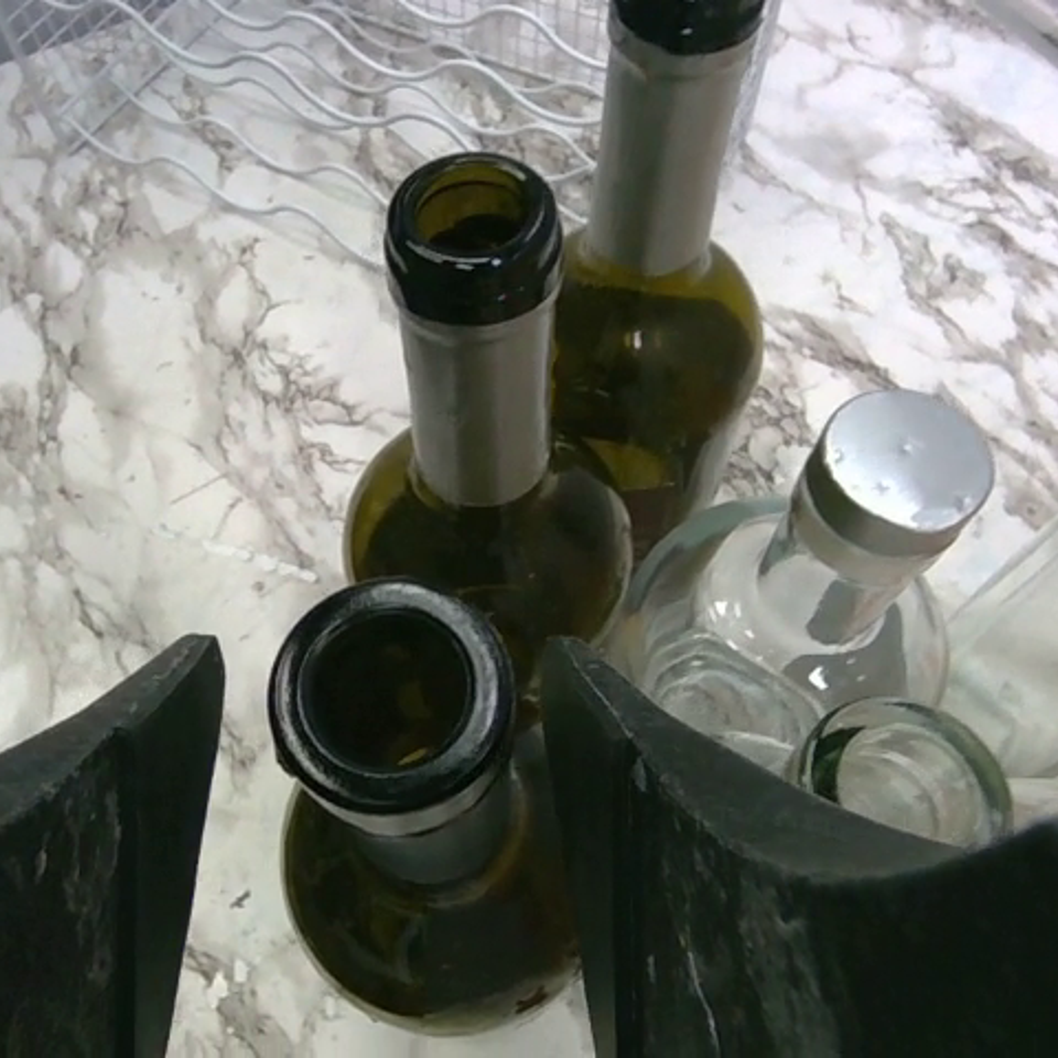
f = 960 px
Which way does the wine bottle near <488, 519> slide in the picture if it's pulled toward the silver cap near <898, 472>, left or right? right
Which one, the silver cap near <898, 472> or the wine bottle near <488, 519>, is not the rightmost of the two? the wine bottle
